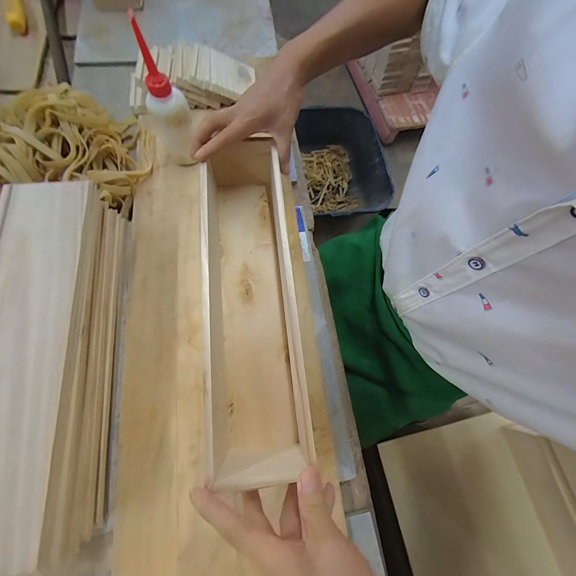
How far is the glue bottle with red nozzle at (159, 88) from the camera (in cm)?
35.1
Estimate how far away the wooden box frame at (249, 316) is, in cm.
31.7
